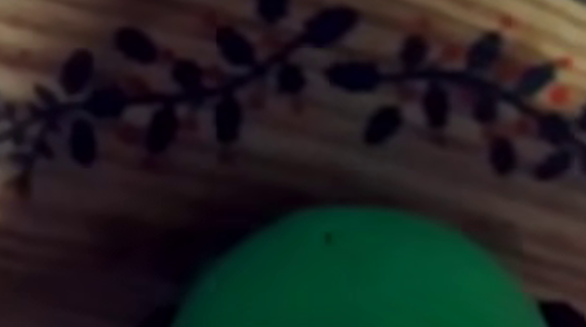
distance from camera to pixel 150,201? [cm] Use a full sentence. Along the camera's viewing axis, pixel 150,201 is 12.5cm out.
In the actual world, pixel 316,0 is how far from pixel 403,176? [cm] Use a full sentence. Pixel 316,0 and pixel 403,176 are 3.4cm apart.
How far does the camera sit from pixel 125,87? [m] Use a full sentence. From where the picture was taken, pixel 125,87 is about 0.117m away.
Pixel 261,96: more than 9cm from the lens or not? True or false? True
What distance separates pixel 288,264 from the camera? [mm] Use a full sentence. The camera is separated from pixel 288,264 by 101mm.
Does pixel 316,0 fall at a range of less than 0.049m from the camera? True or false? False
